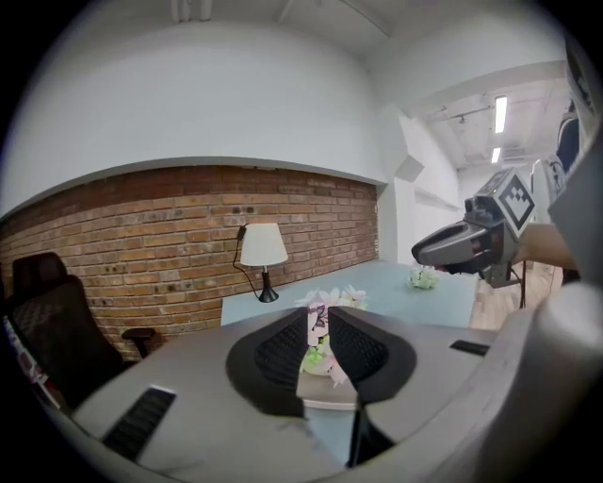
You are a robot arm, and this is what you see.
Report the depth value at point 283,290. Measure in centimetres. Approximately 72.9 cm.
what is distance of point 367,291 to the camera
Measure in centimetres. It's about 62.9 cm away.
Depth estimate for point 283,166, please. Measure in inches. Around 26.8 in.
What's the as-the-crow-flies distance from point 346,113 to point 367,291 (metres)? Roughly 1.153 m.
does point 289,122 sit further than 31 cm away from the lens yes
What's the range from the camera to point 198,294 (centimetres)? Its depth is about 56.8 cm.
